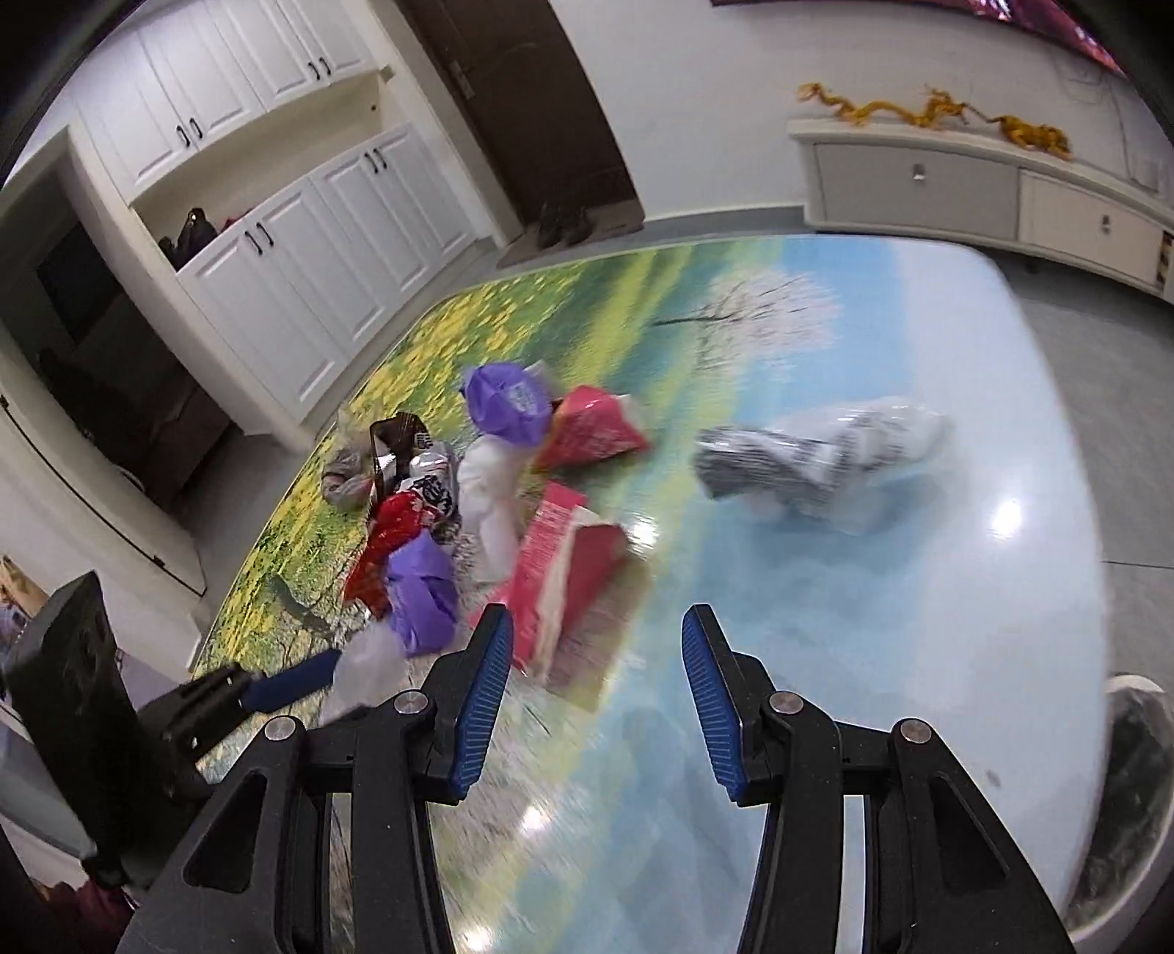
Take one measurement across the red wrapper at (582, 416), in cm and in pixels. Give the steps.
Real span ≈ 3.6 cm
Edges: (576, 388), (592, 461)
Span in pixels = √((592 - 576)² + (461 - 388)²) = 75 px
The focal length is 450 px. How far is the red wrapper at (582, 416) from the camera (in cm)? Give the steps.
Distance from the camera = focal length · real span / span in pixels = 450 · 3.6 / 75 = 21.6 cm
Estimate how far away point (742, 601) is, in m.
0.156
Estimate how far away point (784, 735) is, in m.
0.069
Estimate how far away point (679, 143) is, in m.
1.121
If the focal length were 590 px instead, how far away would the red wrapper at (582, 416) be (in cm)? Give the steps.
Distance from the camera = focal length · real span / span in pixels = 590 · 3.6 / 75 = 28.3 cm
